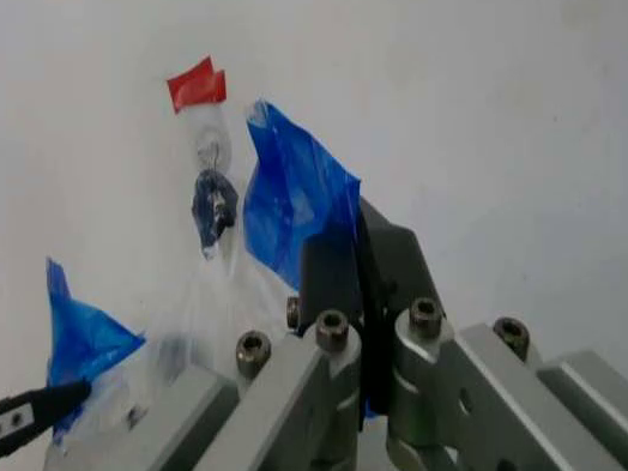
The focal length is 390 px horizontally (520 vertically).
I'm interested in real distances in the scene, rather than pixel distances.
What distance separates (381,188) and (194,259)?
22.0 cm

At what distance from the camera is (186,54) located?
40.4 cm

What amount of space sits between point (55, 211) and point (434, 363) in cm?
52.2

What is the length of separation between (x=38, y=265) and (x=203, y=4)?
335 mm

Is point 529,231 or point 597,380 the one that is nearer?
point 597,380

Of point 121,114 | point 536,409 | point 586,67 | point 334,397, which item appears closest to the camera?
point 536,409

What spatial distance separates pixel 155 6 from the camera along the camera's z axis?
0.401 metres

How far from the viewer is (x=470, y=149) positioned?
1.200ft

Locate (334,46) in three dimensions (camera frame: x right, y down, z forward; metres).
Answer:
(0.020, -0.138, 0.373)

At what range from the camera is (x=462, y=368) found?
0.260 feet

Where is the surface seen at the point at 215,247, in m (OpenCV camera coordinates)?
(-0.110, 0.010, 0.435)

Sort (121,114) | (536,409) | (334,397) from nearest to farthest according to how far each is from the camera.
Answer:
(536,409) → (334,397) → (121,114)

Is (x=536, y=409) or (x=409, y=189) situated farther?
(x=409, y=189)

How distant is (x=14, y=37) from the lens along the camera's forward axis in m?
0.446

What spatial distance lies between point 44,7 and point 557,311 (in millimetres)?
599

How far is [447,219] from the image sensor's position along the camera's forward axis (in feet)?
1.255

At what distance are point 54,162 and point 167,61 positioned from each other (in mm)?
181

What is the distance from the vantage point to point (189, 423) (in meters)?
0.070

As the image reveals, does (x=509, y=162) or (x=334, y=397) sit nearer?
(x=334, y=397)

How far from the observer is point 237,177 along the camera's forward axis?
41.1 centimetres

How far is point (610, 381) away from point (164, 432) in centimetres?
8.0

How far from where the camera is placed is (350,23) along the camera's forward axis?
36.6 centimetres

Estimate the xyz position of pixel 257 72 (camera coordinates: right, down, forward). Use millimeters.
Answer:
(-58, -125, 392)
